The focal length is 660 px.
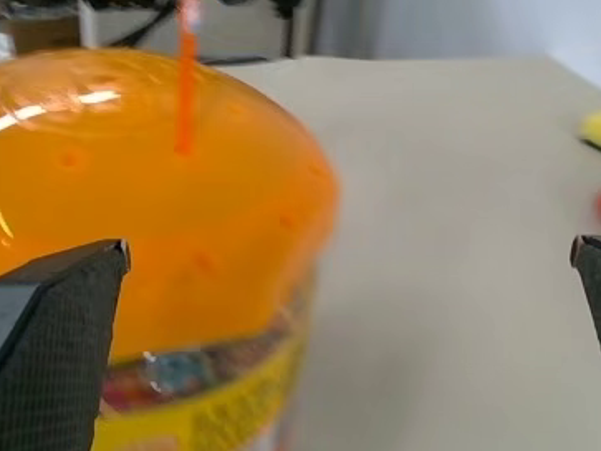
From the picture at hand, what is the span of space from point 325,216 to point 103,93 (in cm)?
7.8

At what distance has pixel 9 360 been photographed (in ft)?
0.218

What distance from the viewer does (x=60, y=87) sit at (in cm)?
20.4

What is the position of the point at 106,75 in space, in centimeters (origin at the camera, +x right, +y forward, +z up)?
(-6.2, 21.2, 4.8)

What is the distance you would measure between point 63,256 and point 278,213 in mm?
92

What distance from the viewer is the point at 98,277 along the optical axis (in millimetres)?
94

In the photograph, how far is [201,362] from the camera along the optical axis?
185mm

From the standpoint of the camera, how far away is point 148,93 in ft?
0.678

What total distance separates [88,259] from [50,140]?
0.103m

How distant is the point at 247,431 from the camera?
21.8 centimetres

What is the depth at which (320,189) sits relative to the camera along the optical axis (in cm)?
19.6

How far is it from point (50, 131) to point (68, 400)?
0.122 m

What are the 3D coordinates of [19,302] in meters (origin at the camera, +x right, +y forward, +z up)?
(-0.031, 0.074, -0.008)

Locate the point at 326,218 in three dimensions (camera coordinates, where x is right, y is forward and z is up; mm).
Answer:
(8, 196, 2)

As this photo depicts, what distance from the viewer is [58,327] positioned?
0.078 metres

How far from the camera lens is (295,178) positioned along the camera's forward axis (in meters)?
0.192

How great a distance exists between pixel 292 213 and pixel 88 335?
0.100m
